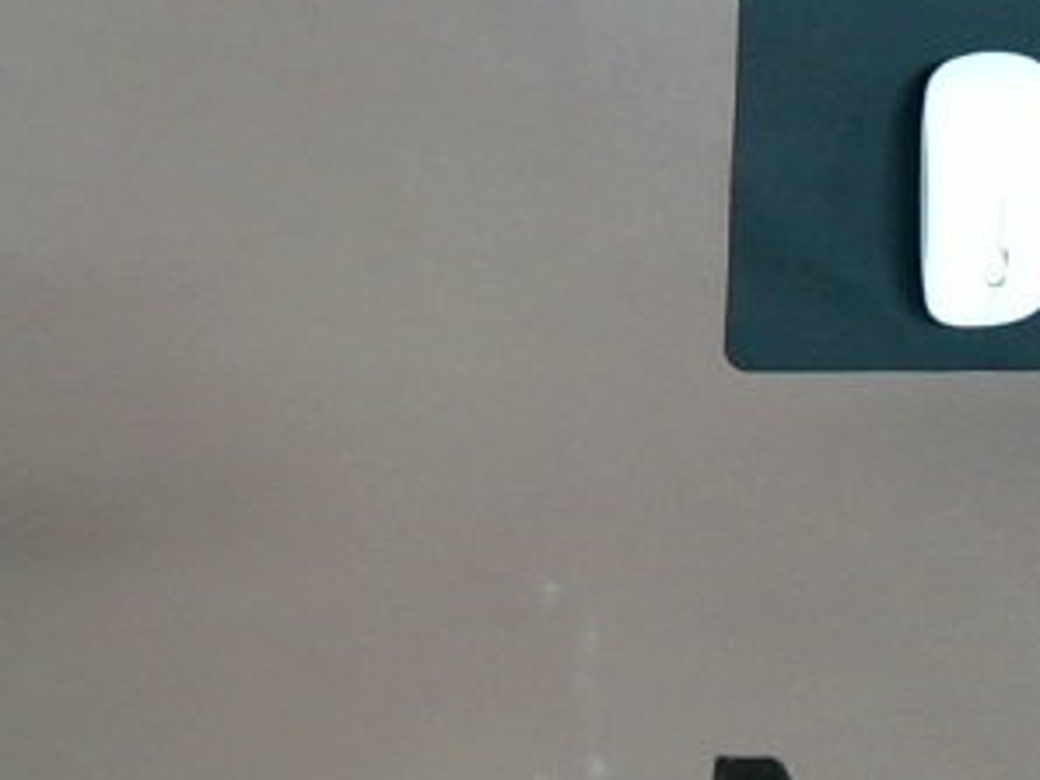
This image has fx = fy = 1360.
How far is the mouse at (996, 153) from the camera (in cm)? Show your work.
Physical size ≈ 11.0 cm
Edges: (996, 50), (996, 323)
Apparent size = 323 − 50 = 273 px
Depth = focal length × physical size / apparent size = 1360 × 11.0 / 273 = 54.8 cm
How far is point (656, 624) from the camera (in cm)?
59.4
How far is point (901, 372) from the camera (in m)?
0.58
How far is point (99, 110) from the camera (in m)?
0.54
